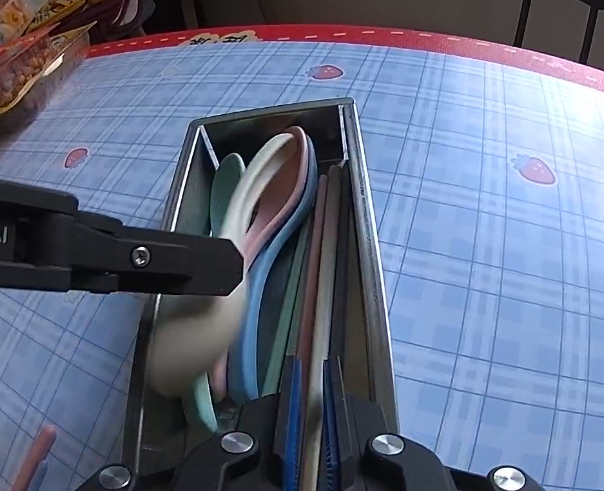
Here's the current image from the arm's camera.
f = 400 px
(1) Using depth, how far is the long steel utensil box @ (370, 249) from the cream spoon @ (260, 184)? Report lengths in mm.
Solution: 69
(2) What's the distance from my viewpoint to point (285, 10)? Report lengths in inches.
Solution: 40.3
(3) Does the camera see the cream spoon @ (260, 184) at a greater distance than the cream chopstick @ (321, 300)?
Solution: Yes.
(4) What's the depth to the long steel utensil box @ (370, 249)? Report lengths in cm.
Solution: 15.2
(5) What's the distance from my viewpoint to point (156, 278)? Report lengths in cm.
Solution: 10.5
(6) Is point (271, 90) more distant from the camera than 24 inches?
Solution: No.
